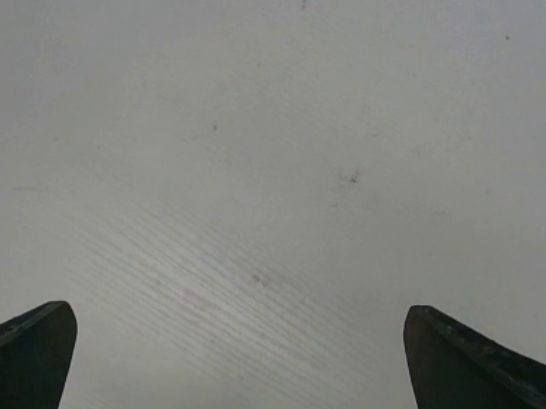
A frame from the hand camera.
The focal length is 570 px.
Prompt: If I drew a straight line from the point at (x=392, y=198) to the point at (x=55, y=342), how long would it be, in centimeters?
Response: My estimate is 26.9 centimeters.

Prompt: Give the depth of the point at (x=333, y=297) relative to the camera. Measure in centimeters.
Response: The point at (x=333, y=297) sits about 34.4 centimeters away.

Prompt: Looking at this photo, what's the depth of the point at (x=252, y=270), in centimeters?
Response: I'd say 34.2 centimeters.

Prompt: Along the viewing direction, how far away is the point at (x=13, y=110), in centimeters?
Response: The camera is 35.2 centimeters from the point at (x=13, y=110).

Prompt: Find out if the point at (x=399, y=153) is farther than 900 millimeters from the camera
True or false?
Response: false

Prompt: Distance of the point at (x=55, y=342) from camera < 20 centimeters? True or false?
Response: true

